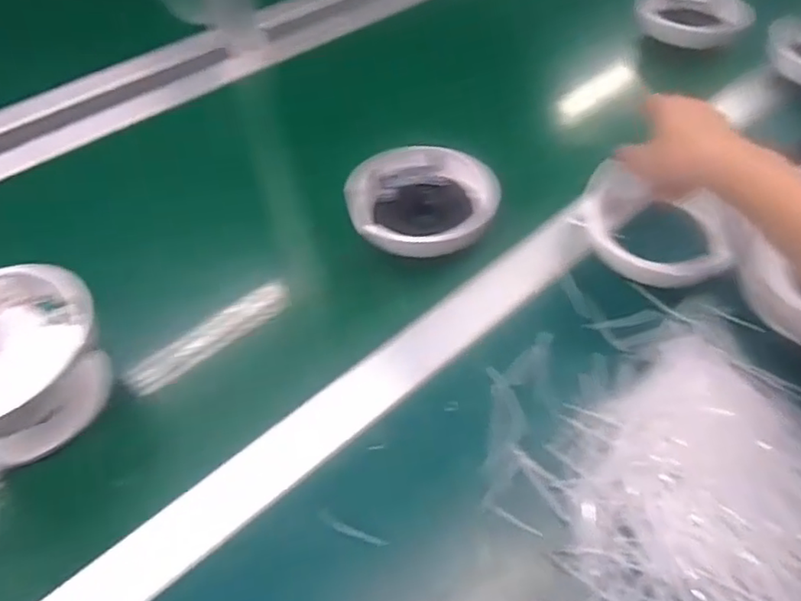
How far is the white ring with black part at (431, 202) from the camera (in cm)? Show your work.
Opposite edges: (344, 199), (501, 199)
True span ≈ 14.0 cm
Span in pixels = 501 - 344 = 157 px
Focal length ≈ 610 px
Depth = focal length · true span / span in pixels = 610 · 14.0 / 157 = 54.4 cm
